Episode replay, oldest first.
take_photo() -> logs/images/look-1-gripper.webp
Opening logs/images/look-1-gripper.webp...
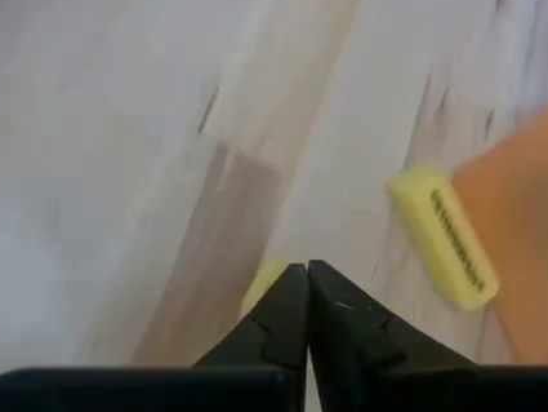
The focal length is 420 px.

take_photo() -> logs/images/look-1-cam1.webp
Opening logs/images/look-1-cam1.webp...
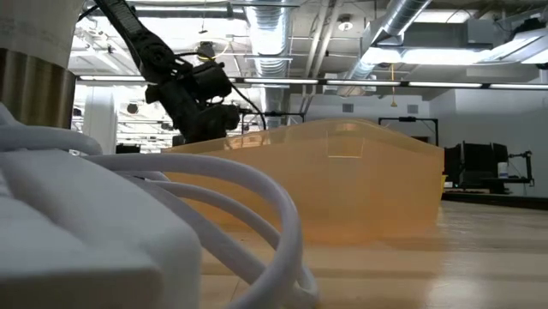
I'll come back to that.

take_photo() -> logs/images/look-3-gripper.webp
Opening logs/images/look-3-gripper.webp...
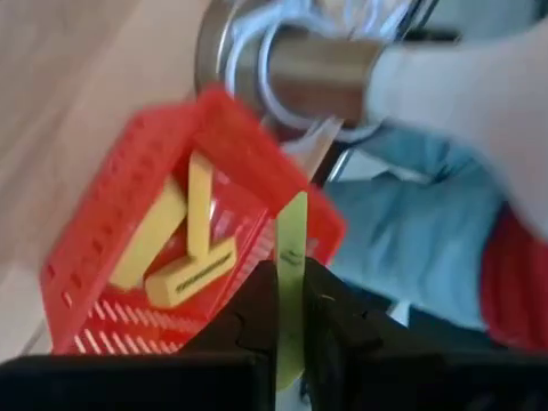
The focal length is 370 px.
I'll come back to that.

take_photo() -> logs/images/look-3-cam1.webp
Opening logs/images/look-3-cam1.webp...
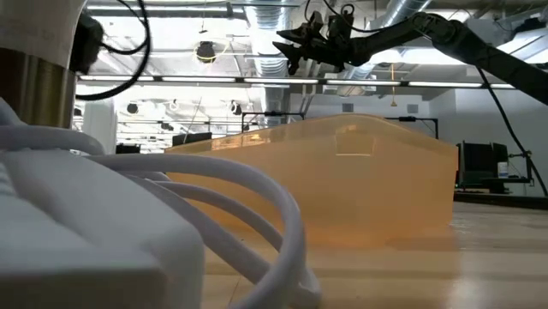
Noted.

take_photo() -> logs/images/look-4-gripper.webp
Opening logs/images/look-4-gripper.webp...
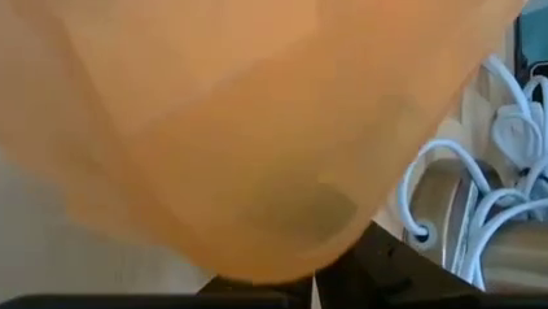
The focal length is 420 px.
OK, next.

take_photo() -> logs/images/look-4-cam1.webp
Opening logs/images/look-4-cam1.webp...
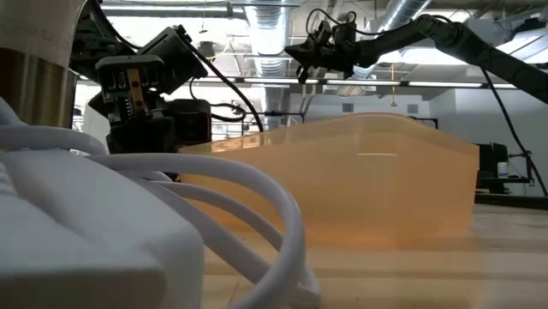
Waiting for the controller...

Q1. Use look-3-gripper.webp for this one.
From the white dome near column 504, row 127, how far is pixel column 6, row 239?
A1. 0.192m

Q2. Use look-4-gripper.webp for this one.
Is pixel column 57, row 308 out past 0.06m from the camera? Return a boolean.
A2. False

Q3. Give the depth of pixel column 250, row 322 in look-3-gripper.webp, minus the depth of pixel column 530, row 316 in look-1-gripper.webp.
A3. -0.105m

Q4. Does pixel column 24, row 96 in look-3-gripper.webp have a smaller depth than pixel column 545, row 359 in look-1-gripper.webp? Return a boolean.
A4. True

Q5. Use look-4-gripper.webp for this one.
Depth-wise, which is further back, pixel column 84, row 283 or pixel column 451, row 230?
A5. Pixel column 451, row 230

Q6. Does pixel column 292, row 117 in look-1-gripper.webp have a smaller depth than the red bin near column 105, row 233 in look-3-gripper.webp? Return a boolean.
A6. False

